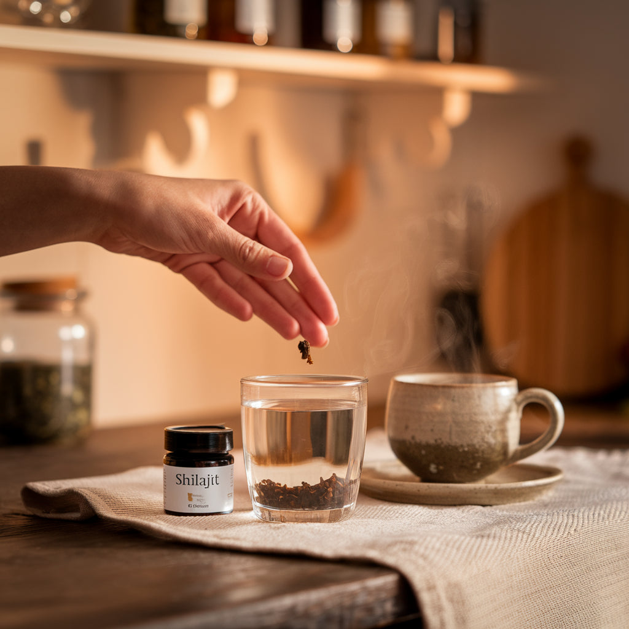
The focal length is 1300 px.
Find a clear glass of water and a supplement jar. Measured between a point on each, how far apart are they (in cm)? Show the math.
Clear glass of water: pixel (303, 445), depth ≈ 83.5 cm
Supplement jar: pixel (198, 470), depth ≈ 84.7 cm
Offset across the image ≈ 7.1 cm
Depth offset = 84.7 - 83.5 = 1.2 cm
Straight-line distance = √(offset across the image² + depth offset²) = √(7.1² + 1.2²) = 7.2 cm
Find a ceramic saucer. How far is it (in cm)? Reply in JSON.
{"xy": [466, 492], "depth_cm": 89.1}
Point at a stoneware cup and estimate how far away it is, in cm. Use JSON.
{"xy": [463, 424], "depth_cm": 90.6}
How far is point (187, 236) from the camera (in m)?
0.956
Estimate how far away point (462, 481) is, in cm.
92.0
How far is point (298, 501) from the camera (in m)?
0.837
